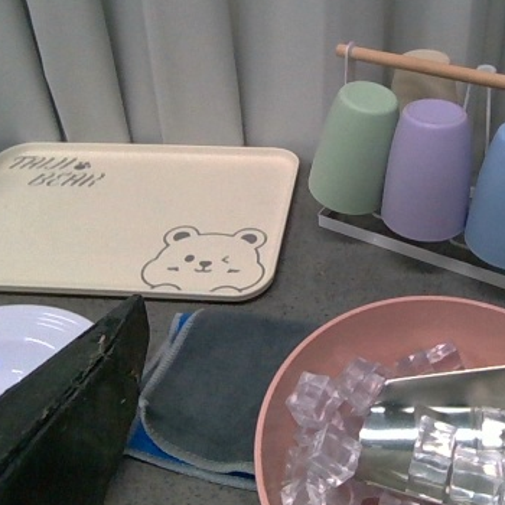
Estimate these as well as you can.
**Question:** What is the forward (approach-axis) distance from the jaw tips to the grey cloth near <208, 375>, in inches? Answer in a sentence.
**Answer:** Only counting the approach direction, the grey cloth near <208, 375> is forward of the fingertip plane by 8.6 in.

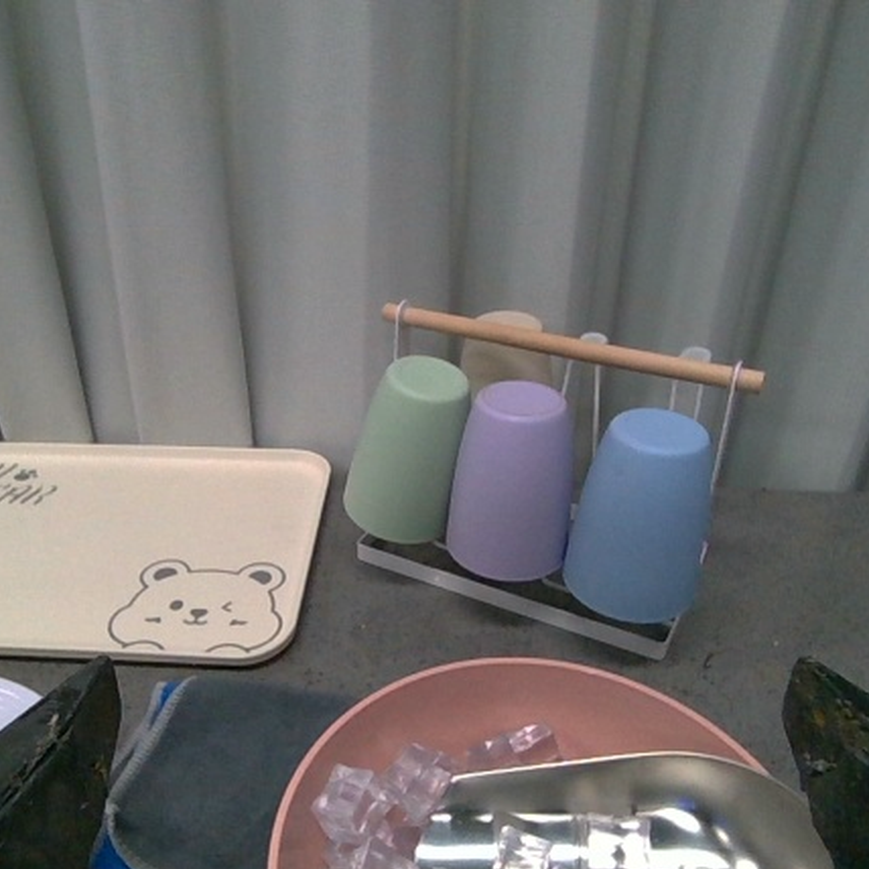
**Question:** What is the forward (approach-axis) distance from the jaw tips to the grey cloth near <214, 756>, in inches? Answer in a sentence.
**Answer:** Only counting the approach direction, the grey cloth near <214, 756> is forward of the fingertip plane by 9.0 in.

